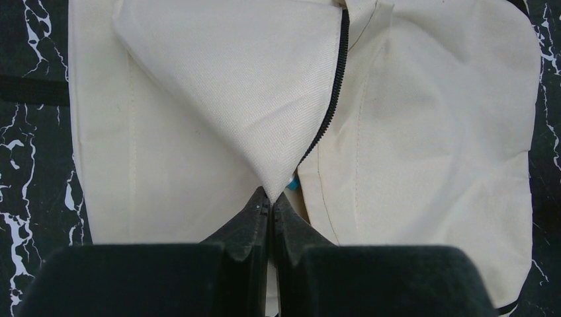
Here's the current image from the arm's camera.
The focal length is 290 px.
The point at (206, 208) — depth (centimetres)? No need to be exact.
24
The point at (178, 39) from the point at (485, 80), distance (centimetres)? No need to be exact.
24
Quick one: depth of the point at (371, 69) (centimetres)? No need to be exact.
21
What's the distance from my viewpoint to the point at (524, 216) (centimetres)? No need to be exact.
25
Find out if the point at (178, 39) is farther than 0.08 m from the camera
yep
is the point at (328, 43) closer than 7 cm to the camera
nope
